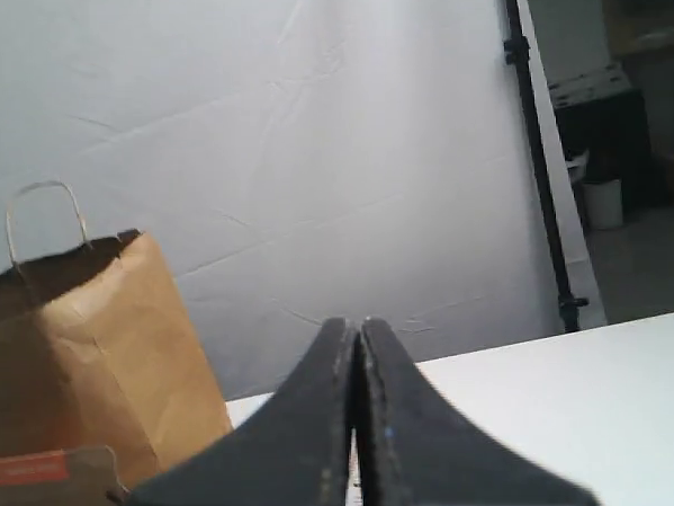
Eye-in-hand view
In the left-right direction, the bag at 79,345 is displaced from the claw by 7.3 inches left.
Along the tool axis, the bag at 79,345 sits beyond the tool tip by 9.4 inches.
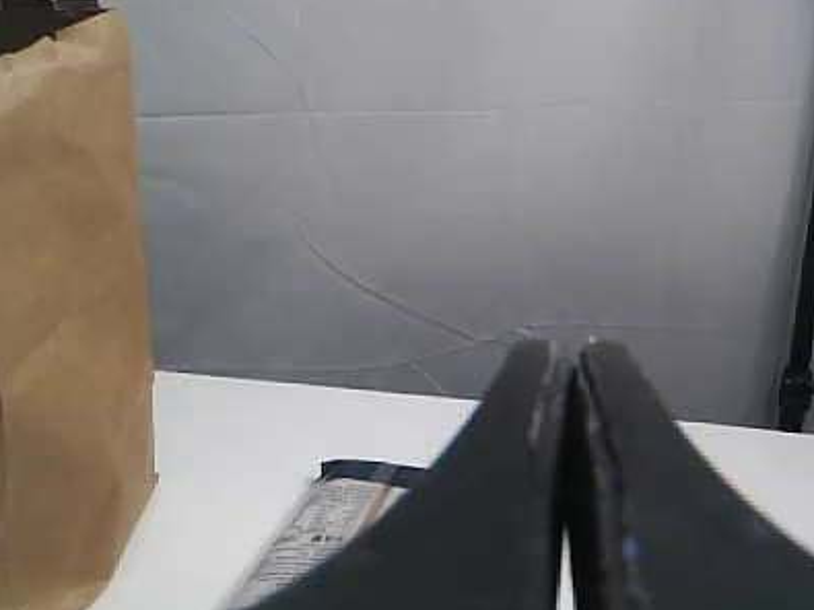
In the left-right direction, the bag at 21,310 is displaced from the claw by 8.4 inches left.
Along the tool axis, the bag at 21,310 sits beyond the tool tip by 10.6 inches.
